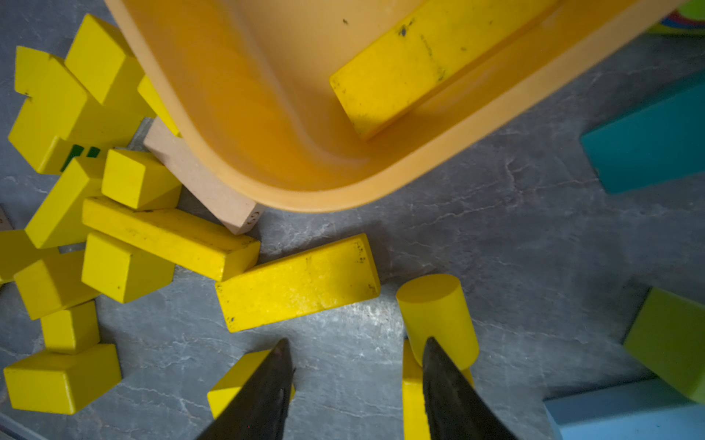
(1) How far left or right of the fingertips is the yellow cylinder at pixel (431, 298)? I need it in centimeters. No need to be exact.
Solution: It comes to 3 centimeters to the right.
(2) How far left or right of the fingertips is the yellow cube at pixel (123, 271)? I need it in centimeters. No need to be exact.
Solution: It comes to 12 centimeters to the left.
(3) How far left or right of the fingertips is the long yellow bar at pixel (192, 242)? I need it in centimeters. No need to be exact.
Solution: It comes to 8 centimeters to the left.
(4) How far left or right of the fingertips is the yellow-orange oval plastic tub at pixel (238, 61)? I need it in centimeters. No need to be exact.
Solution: It comes to 6 centimeters to the left.
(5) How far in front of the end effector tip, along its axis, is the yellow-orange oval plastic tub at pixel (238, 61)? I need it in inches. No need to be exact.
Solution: 3 inches from the fingertips.
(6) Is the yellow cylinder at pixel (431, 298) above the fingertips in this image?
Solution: Yes.
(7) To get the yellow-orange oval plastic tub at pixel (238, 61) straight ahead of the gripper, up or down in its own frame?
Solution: Go up.
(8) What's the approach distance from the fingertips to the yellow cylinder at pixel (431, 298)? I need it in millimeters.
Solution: 16 millimeters along the approach axis.
